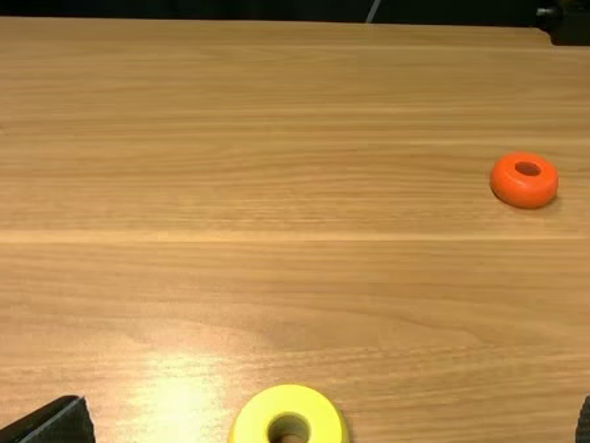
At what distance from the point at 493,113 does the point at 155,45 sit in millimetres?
332

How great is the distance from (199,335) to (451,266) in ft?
0.476

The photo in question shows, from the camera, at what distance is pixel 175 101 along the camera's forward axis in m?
0.439

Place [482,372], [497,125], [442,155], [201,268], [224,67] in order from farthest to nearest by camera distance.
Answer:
1. [224,67]
2. [497,125]
3. [442,155]
4. [201,268]
5. [482,372]

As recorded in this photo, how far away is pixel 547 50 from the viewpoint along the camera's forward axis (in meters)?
0.527

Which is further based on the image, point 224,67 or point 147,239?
point 224,67

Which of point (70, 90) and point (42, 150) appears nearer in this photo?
point (42, 150)

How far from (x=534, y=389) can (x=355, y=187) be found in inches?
6.78

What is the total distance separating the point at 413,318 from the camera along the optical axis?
0.262 meters

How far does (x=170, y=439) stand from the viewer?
0.215 meters

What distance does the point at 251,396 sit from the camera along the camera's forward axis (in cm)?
23.0

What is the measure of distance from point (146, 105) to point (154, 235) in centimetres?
16.4

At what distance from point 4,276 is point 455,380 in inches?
9.63

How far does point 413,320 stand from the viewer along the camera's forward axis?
261mm

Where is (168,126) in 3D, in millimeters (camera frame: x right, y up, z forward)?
(-97, 73, 410)

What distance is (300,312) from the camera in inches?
10.50

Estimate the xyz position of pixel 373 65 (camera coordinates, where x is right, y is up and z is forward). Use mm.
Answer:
(76, 149, 494)

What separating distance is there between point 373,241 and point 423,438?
0.126 meters

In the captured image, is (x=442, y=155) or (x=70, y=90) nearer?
(x=442, y=155)

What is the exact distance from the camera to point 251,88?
1.503ft

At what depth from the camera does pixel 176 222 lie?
1.057ft

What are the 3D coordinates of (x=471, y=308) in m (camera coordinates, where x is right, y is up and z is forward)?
(0.094, -0.046, 0.266)

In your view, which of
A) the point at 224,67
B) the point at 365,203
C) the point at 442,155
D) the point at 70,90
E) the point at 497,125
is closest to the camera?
the point at 365,203
